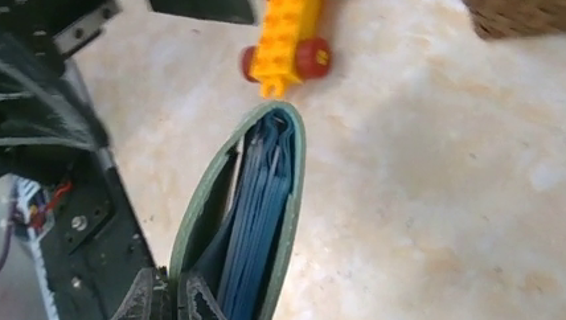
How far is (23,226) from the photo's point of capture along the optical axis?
0.558m

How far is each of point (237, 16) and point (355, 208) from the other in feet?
0.496

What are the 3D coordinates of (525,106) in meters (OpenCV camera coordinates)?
(0.126, -0.028, 0.329)

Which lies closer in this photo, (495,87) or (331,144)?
(495,87)

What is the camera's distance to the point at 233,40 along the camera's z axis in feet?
1.547

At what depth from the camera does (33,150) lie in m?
0.486

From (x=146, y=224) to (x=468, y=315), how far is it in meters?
0.262

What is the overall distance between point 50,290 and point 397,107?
34.5cm

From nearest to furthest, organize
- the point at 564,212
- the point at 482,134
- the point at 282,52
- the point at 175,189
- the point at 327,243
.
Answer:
1. the point at 564,212
2. the point at 482,134
3. the point at 327,243
4. the point at 282,52
5. the point at 175,189

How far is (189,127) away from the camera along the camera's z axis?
0.469 metres

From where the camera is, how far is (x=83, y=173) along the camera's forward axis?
0.516 meters

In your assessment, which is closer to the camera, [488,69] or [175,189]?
[488,69]

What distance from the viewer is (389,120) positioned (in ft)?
1.218

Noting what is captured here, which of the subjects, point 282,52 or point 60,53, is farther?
point 282,52

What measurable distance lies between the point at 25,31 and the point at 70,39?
3.0 cm

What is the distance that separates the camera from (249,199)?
0.138 meters

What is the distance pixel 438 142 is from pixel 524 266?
0.275ft

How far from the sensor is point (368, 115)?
0.380 metres

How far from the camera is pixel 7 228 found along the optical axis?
563 mm

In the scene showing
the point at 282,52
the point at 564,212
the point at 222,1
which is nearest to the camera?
the point at 222,1

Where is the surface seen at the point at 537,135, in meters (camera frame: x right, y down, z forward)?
(0.129, -0.012, 0.321)

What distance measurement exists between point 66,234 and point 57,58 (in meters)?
0.278

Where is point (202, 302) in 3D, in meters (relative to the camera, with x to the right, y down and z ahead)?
(-0.016, 0.028, 0.111)
